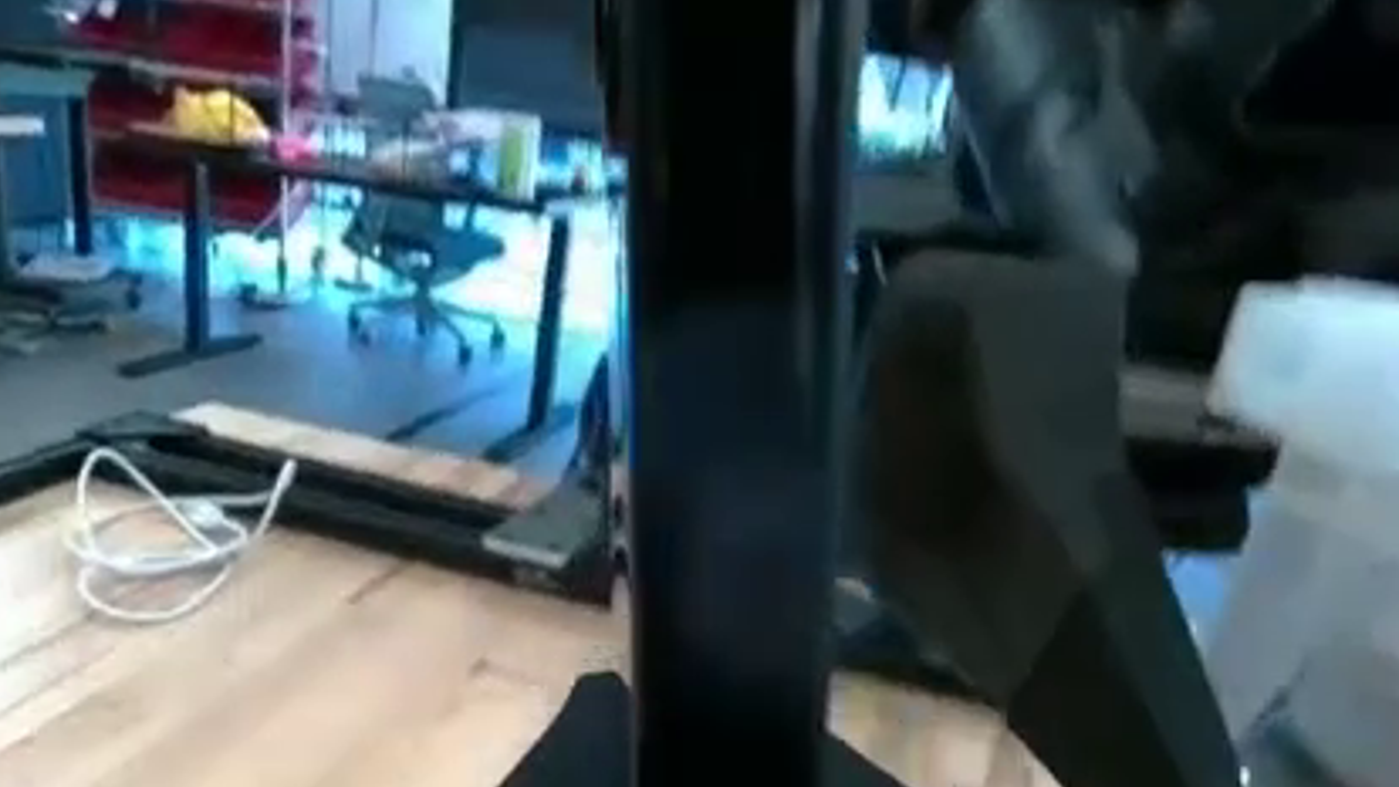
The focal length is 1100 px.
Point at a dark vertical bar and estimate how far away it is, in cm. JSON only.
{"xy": [745, 15], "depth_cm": 5.7}
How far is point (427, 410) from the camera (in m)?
3.599
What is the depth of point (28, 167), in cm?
415.7
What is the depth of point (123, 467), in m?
0.709
